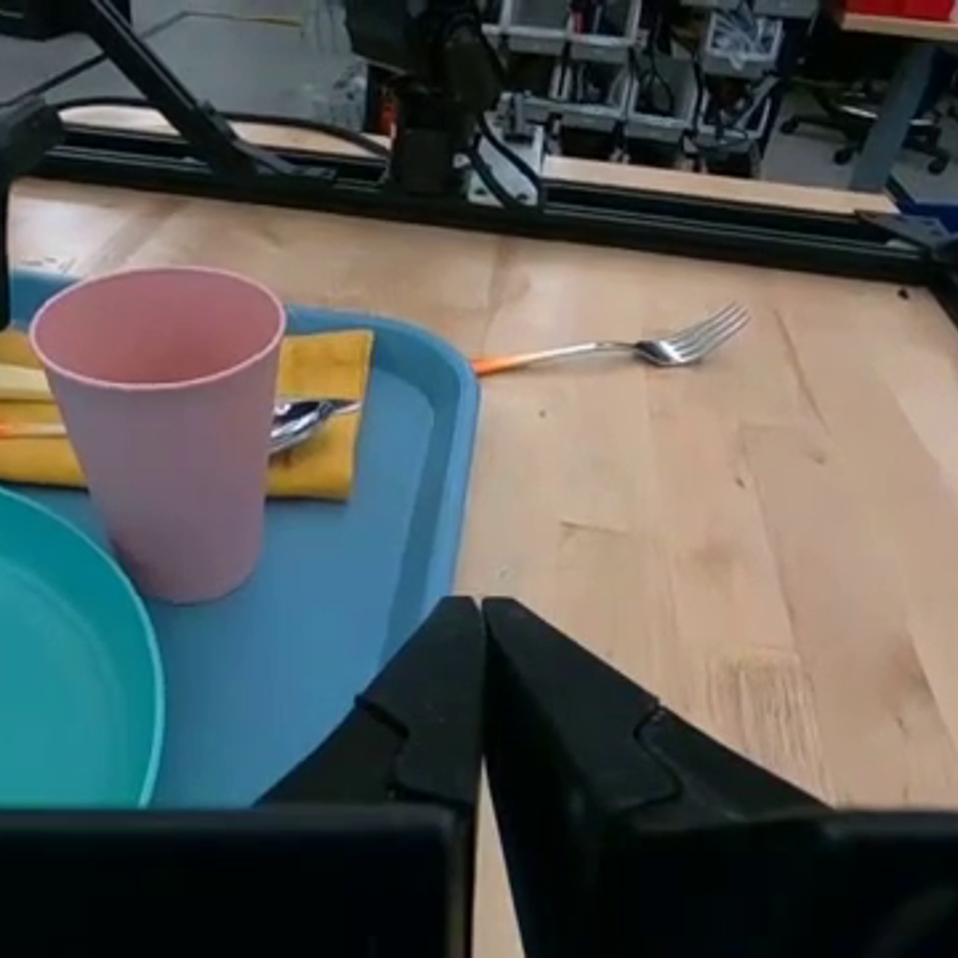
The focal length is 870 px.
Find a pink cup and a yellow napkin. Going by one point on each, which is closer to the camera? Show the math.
Pink cup: at (153, 336), depth ~ 31.6 cm
Yellow napkin: at (323, 360), depth ~ 44.8 cm
Depths: 31.6 < 44.8
Closer to the camera: pink cup
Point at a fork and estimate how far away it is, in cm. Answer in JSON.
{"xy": [685, 347], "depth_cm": 51.1}
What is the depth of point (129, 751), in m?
0.27
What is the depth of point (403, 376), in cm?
46.2
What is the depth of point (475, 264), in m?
0.59
